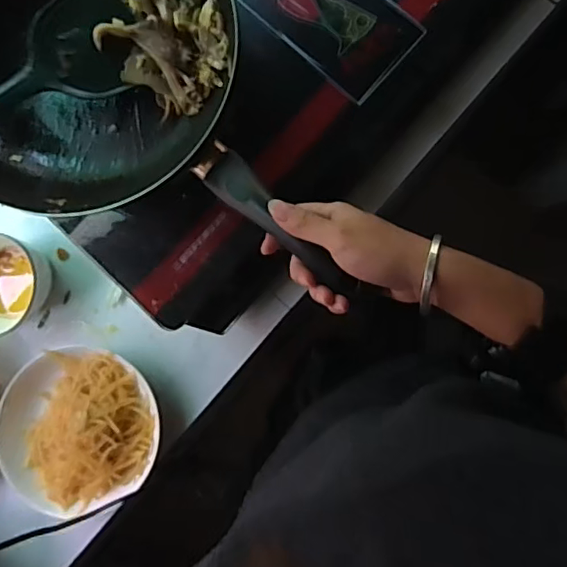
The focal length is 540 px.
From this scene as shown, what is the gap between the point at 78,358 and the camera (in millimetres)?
668

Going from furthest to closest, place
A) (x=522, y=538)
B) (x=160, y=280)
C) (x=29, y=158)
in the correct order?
(x=160, y=280)
(x=29, y=158)
(x=522, y=538)

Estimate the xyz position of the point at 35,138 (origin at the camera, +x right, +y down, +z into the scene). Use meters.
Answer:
(-0.228, -0.138, 0.507)

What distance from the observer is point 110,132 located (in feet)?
1.665

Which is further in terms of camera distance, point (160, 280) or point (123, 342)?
point (123, 342)

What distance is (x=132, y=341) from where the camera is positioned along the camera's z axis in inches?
26.98

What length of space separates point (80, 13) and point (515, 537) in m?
0.469

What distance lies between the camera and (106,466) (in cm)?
66.1

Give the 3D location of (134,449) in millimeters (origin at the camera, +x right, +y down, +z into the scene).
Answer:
(-159, 173, 660)

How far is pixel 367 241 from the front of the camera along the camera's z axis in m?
0.365

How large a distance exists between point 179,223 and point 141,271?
6.1cm

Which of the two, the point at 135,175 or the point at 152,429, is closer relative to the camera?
the point at 135,175

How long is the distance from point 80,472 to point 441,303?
0.467 meters

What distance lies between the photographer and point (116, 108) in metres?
0.503

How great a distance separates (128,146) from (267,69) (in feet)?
0.512

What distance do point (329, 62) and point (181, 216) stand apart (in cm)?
21.8

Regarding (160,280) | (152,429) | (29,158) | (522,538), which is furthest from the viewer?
(152,429)

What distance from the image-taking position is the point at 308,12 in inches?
20.42

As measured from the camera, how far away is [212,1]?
1.488 feet

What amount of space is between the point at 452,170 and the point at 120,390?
1287mm

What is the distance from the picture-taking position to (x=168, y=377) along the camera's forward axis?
2.222 ft

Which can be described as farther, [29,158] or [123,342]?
[123,342]

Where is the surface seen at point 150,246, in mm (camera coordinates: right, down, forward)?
(-131, -42, 558)
